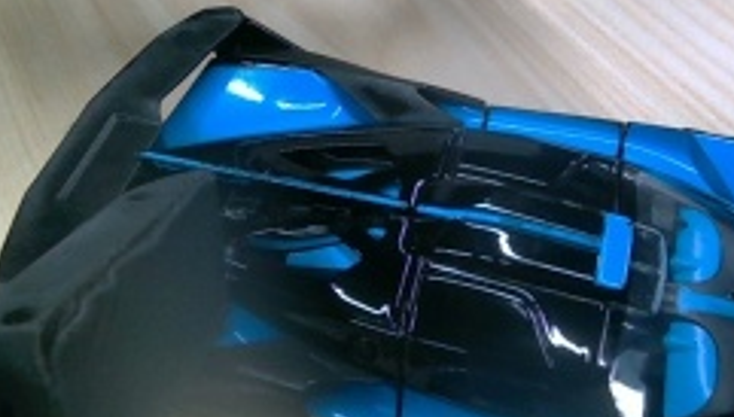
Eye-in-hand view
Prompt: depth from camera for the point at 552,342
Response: 0.085 m

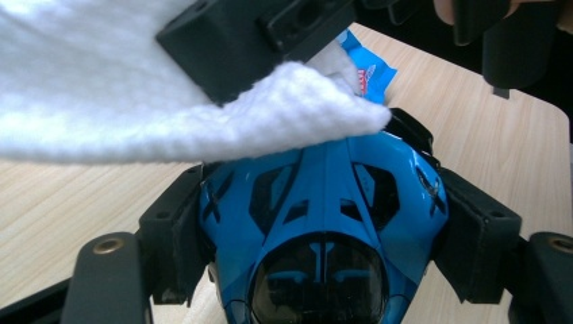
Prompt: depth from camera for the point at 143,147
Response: 0.063 m

